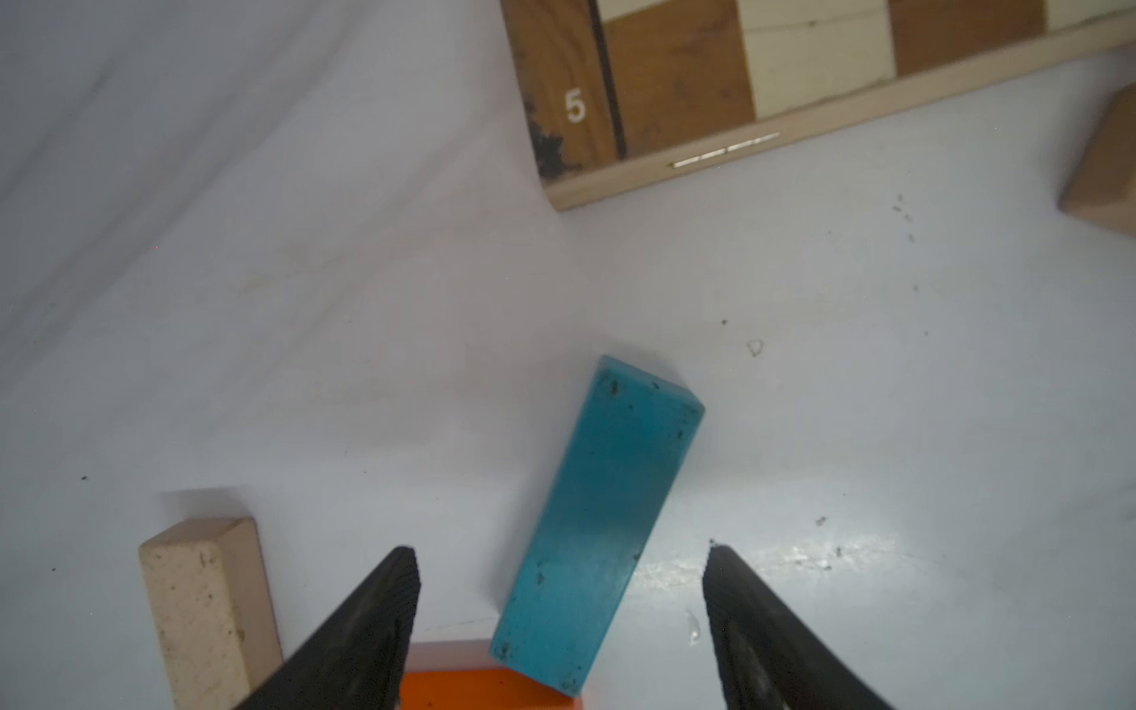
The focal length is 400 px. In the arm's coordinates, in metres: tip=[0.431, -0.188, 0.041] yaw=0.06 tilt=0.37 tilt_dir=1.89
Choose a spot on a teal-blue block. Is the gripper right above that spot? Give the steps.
Teal-blue block: pixel (599, 522)
Going straight down, the gripper lands at: (568, 534)
Error right in the image ≈ 0.009 m
Error up in the image ≈ 0.003 m
Image right, in the arm's axes = (cos(yaw), sin(yaw)) = (cos(0.06), sin(0.06)) = (0.998, 0.060)
Image up, in the arm's axes = (-sin(yaw), cos(yaw)) = (-0.060, 0.998)
Move = error right * image right + error up * image up = 0.009 * (0.998, 0.060) + 0.003 * (-0.060, 0.998) = (0.009, 0.004) m
Target = tip + move = (0.431, -0.188) + (0.009, 0.004) = (0.440, -0.184) m
Length of the move = sqrt(0.009^2 + 0.004^2) = 0.010 m
Lined up (within 0.02 m)? 0.010 < 0.02, so yes
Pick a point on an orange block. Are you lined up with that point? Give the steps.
Orange block: pixel (486, 682)
Going straight down, the gripper lands at: (568, 534)
Error right in the image ≈ -0.028 m
Error up in the image ≈ -0.056 m
Image right, in the arm's axes = (cos(yaw), sin(yaw)) = (cos(0.06), sin(0.06)) = (0.998, 0.060)
Image up, in the arm's axes = (-sin(yaw), cos(yaw)) = (-0.060, 0.998)
Move = error right * image right + error up * image up = -0.028 * (0.998, 0.060) + (-0.056) * (-0.060, 0.998) = (-0.025, -0.058) m
Target = tip + move = (0.431, -0.188) + (-0.025, -0.058) = (0.406, -0.246) m
Length of the move = sqrt((-0.025)^2 + (-0.058)^2) = 0.063 m
Lined up (within 0.02 m)? 0.063 >= 0.02, so no
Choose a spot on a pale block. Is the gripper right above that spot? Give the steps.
Pale block: pixel (206, 608)
Going straight down, the gripper lands at: (568, 534)
Error right in the image ≈ -0.115 m
Error up in the image ≈ -0.030 m
Image right, in the arm's axes = (cos(yaw), sin(yaw)) = (cos(0.06), sin(0.06)) = (0.998, 0.060)
Image up, in the arm's axes = (-sin(yaw), cos(yaw)) = (-0.060, 0.998)
Move = error right * image right + error up * image up = -0.115 * (0.998, 0.060) + (-0.030) * (-0.060, 0.998) = (-0.113, -0.037) m
Target = tip + move = (0.431, -0.188) + (-0.113, -0.037) = (0.318, -0.225) m
Length of the move = sqrt((-0.113)^2 + (-0.037)^2) = 0.119 m
Lined up (within 0.02 m)? 0.119 >= 0.02, so no
